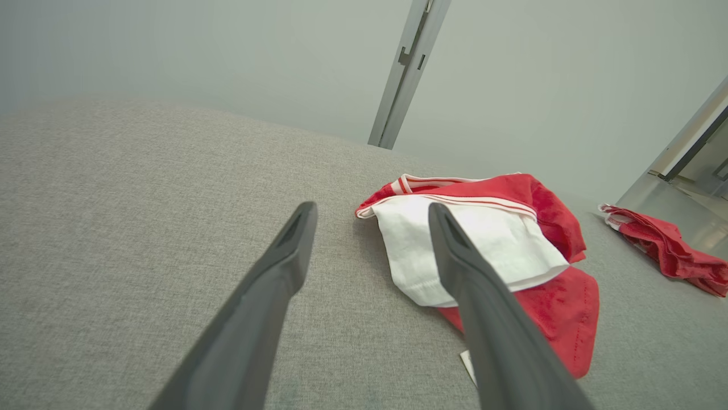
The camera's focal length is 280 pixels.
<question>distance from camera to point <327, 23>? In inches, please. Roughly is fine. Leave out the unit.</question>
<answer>24</answer>
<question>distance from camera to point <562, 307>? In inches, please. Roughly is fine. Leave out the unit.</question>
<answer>8</answer>
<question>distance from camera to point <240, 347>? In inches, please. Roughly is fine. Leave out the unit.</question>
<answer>2</answer>
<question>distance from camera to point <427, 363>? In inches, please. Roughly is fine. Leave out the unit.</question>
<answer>7</answer>
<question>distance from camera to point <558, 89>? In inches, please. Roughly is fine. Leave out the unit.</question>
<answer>30</answer>
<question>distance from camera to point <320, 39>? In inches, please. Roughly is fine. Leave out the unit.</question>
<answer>24</answer>
